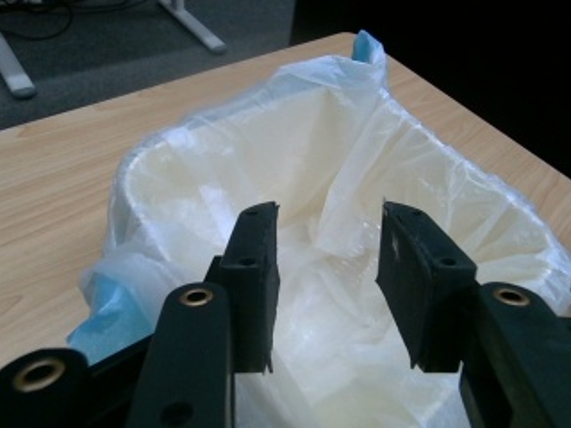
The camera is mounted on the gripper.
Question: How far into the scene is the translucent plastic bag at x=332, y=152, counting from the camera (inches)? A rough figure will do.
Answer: 10 inches

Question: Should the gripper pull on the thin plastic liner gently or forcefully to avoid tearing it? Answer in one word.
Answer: Gently

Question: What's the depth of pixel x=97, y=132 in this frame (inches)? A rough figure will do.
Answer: 15 inches

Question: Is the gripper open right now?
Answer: Yes, it's open.

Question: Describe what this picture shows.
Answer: A black two-fingered gripper is held over a cream container lined with a translucent plastic bag, standing on a wooden surface.

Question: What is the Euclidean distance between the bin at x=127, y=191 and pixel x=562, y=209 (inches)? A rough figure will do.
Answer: 18 inches

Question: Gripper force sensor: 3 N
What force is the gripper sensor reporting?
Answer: The gripper force sensor is reporting 3 N.

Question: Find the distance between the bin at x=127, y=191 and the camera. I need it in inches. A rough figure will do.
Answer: 6 inches

